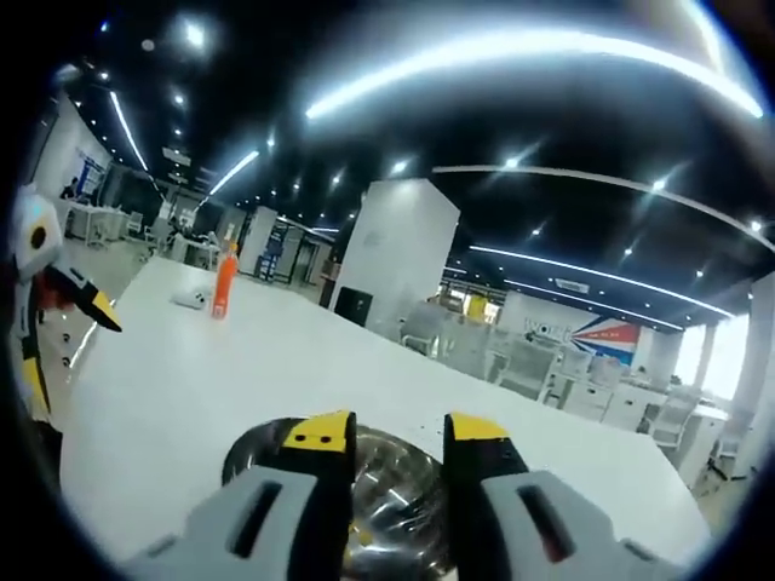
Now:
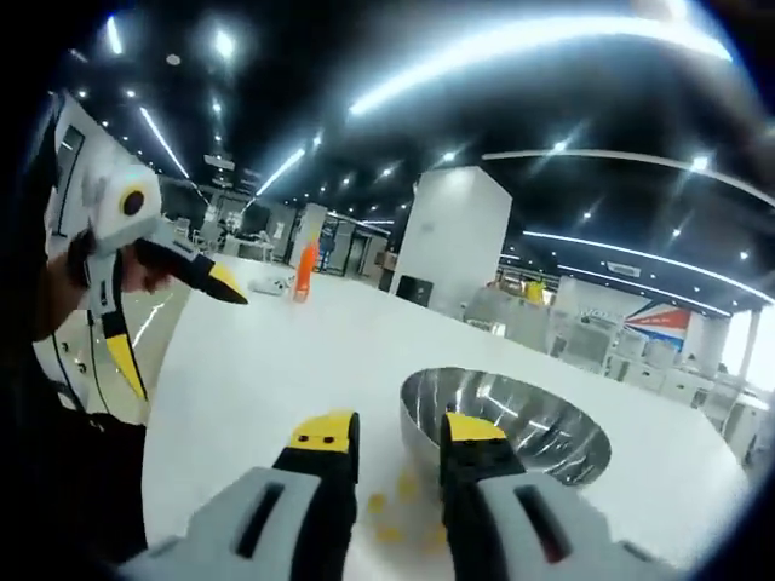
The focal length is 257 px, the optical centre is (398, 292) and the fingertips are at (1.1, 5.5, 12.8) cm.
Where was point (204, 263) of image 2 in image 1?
[89, 291]
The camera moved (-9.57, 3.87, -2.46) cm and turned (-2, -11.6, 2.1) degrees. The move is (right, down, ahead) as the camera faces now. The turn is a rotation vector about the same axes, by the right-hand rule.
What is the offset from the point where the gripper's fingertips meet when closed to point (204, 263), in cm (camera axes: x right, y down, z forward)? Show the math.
In image 1: (89, 291)
Lens distortion: too large to triangulate
Depth ≈ 19.1 cm
Right of the camera ≈ -18.6 cm
Down from the camera ≈ -2.7 cm
From the fingertips = (right, down, depth) − fingertips = (-18.6, -2.7, 19.1) − (1.1, 5.5, 12.8) = (-19.7, -8.2, 6.3) cm
Is that point where the fingertips would close? no
